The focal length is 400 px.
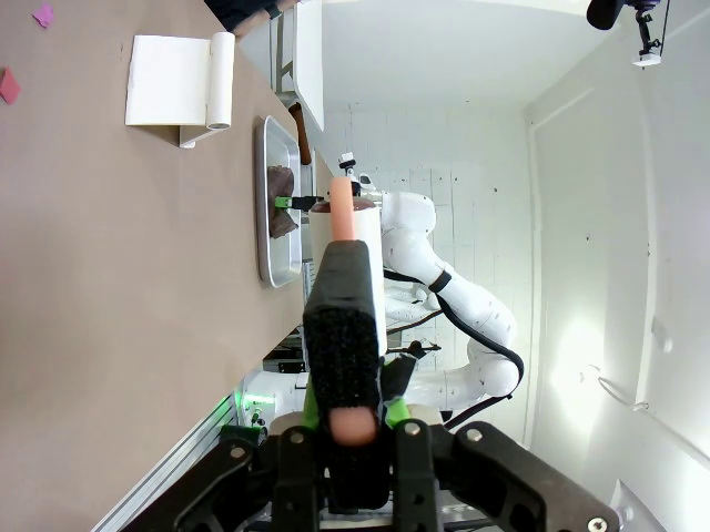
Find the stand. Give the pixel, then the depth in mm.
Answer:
(176, 94), 348 mm

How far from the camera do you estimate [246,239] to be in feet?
2.30

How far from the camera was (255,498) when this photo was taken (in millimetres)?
97

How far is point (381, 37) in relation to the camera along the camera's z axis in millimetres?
2595

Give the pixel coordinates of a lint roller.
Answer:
[362, 254]

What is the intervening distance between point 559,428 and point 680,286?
6.761 feet

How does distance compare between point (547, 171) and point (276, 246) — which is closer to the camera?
point (276, 246)

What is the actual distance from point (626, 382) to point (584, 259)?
43.71 inches

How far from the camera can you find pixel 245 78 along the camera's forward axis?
676 millimetres

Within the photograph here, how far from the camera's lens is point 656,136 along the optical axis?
179.4 cm

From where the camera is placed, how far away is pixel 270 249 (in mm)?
856

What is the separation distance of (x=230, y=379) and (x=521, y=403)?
4.24 m

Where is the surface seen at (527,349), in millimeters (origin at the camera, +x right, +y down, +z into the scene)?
(1830, 702, 4155)

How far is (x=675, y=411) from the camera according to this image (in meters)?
1.64

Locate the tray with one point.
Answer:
(279, 259)

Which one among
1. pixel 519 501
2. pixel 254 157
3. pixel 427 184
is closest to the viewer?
pixel 519 501

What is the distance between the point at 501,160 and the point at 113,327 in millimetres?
4366

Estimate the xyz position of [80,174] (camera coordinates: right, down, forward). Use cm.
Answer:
(-23.3, -9.3, 26.6)

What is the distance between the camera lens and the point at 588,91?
2552 mm

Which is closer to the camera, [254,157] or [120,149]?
[120,149]
